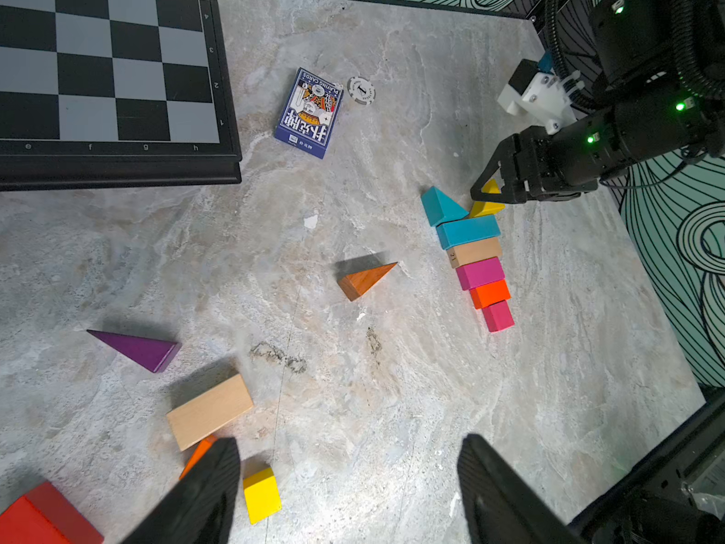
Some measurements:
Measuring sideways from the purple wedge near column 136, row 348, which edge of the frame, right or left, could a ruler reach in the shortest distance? Left.
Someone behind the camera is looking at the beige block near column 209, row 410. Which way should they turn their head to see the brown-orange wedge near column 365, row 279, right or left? Right.
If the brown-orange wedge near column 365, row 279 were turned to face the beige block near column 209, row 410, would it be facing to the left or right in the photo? Left.
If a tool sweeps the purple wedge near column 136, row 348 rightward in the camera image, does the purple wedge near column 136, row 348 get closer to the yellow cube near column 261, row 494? Yes.
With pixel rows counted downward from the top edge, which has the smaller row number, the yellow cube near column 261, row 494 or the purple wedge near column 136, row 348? The purple wedge.
